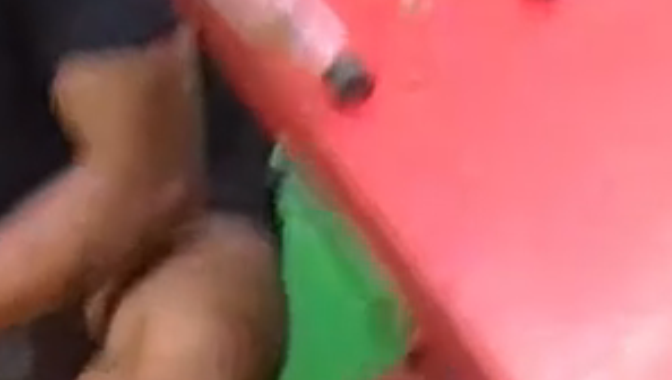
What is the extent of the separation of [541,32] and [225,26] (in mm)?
190

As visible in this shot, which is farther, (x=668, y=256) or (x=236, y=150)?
(x=236, y=150)

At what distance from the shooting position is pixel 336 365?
5.068ft

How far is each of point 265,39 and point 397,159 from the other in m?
0.130

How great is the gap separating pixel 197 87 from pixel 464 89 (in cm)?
35.9

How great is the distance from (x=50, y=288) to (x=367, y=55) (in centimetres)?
38.4

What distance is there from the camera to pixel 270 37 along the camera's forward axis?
3.279 feet

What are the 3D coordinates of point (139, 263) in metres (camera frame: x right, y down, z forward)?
(-0.152, 0.057, 1.291)

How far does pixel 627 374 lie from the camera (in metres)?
0.804

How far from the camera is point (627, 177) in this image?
0.896 meters

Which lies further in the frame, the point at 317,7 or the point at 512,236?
the point at 317,7

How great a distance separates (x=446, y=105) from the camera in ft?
3.148

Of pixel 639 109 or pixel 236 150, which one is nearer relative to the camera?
pixel 639 109

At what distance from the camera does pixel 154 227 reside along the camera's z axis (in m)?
1.284

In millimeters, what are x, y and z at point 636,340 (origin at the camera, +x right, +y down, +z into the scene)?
(147, 73, 818)

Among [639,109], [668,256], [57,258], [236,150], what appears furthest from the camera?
[236,150]

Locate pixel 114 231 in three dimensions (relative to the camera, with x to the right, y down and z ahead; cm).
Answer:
(-16.7, 3.2, 126.5)

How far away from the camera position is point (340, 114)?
95.6 cm

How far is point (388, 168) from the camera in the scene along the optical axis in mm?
918

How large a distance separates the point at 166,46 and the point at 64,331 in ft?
0.772

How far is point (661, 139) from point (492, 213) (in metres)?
0.106

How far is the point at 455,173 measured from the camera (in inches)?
35.93

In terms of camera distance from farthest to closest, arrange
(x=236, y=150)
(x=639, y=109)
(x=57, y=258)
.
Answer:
(x=236, y=150) > (x=57, y=258) > (x=639, y=109)
